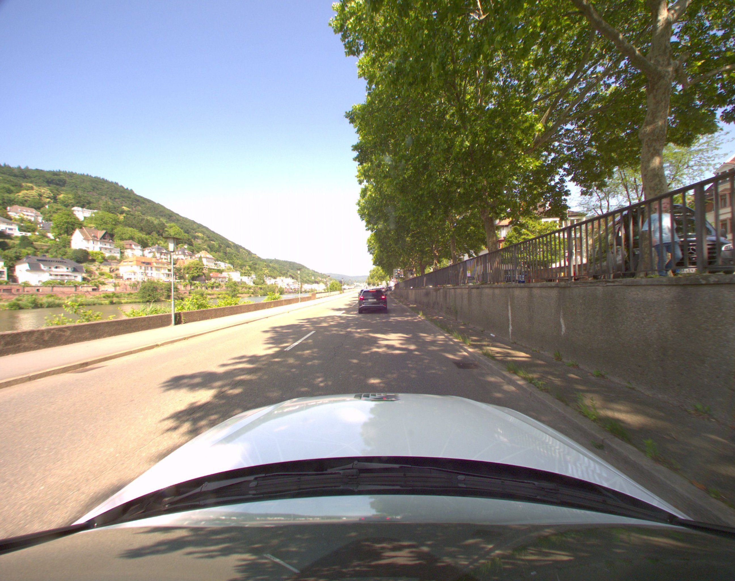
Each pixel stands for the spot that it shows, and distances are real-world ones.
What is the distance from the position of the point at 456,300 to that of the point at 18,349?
13973 millimetres

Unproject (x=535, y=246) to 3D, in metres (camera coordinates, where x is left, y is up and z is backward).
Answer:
(-3.63, 0.92, -6.13)

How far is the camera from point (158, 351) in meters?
7.79

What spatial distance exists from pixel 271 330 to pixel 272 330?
0.19 metres

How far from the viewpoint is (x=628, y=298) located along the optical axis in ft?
12.1

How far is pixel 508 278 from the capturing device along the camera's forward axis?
24.3 ft

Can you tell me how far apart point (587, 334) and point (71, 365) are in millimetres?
10403

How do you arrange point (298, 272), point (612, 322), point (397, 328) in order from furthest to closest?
point (298, 272), point (397, 328), point (612, 322)

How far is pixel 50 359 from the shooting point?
6771 millimetres

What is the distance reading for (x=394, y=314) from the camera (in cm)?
1629

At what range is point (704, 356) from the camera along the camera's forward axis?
2.81 m

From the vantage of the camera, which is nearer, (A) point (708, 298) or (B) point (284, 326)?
(A) point (708, 298)

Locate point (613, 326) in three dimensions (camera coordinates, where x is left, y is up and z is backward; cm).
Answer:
(-341, -53, -390)

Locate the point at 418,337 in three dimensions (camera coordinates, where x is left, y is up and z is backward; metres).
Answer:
(-1.43, -1.48, -8.56)

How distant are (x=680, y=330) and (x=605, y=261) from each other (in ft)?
4.90

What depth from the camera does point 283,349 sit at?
710 centimetres

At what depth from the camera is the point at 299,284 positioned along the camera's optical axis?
1352 inches

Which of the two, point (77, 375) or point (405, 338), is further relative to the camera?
point (405, 338)

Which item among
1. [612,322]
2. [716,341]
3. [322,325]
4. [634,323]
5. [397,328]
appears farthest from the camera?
[322,325]

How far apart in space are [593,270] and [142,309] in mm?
17632

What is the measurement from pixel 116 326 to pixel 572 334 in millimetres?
14285

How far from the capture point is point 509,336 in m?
6.98

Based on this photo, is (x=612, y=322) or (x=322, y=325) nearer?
(x=612, y=322)
